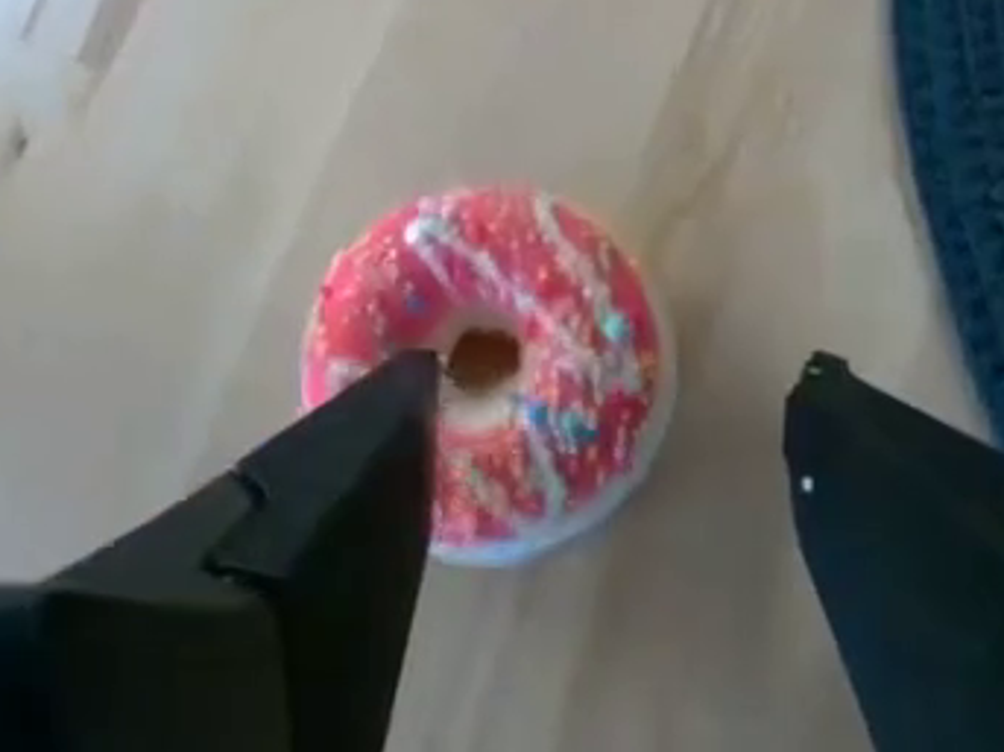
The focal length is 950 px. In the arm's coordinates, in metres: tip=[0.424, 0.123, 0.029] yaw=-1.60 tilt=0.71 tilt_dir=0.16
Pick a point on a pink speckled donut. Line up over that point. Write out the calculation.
Pink speckled donut: pixel (490, 364)
Going straight down, the gripper lands at: (635, 419)
Error right in the image: about -0.019 m
Error up in the image: about 0.008 m
Image right, in the arm's axes = (cos(yaw), sin(yaw)) = (cos(-1.60), sin(-1.60)) = (-0.029, -1.000)
Image up, in the arm's axes = (-sin(yaw), cos(yaw)) = (1.000, -0.029)
Move = error right * image right + error up * image up = -0.019 * (-0.029, -1.000) + 0.008 * (1.000, -0.029) = (0.009, 0.019) m
Goal = tip + move = (0.424, 0.123) + (0.009, 0.019) = (0.433, 0.142) m
Length of the move = sqrt(0.009^2 + 0.019^2) = 0.021 m
Lined up already (within 0.02 m)? 0.021 >= 0.02, so no
